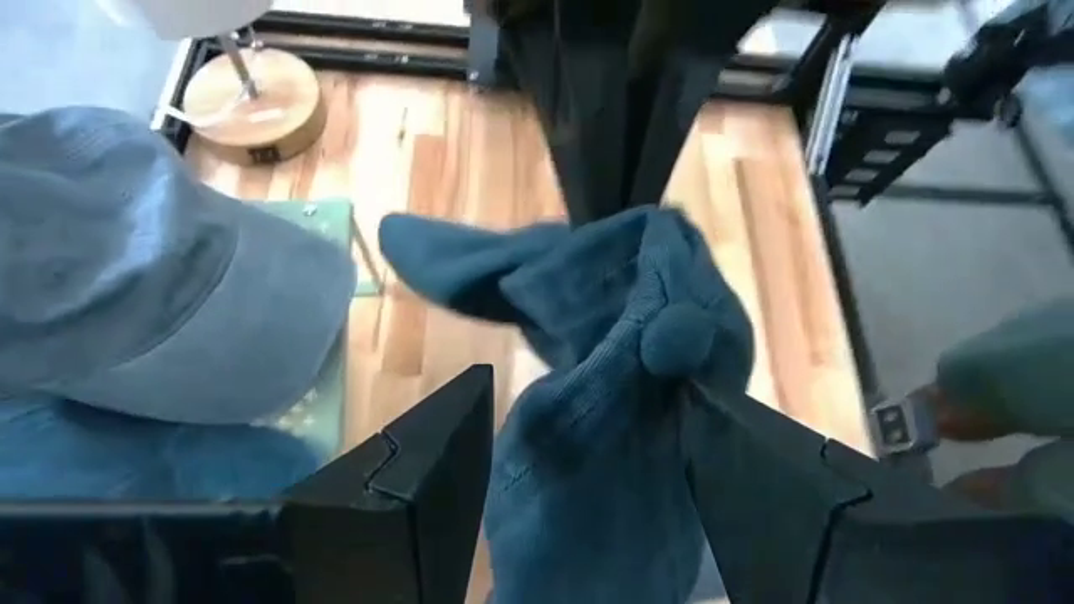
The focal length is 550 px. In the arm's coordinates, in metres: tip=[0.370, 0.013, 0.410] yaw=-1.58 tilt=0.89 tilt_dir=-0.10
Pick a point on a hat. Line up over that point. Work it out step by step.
Hat: pixel (177, 296)
Spot straight below the gripper: (590, 401)
Offset right in the picture ≈ -0.197 m
Offset up in the picture ≈ 0.118 m
Picture right, in the arm's axes = (cos(yaw), sin(yaw)) = (cos(-1.58), sin(-1.58)) = (-0.009, -1.000)
Picture up, in the arm's axes = (-sin(yaw), cos(yaw)) = (1.000, -0.009)
Move = offset right × picture right + offset up × picture up = -0.197 × (-0.009, -1.000) + 0.118 × (1.000, -0.009) = (0.120, 0.196) m
Goal = tip + move = (0.370, 0.013) + (0.120, 0.196) = (0.490, 0.209) m
Distance to move = √(0.120² + 0.196²) = 0.230 m
Lined up already (within 0.02 m)? 0.230 ≥ 0.02, so no
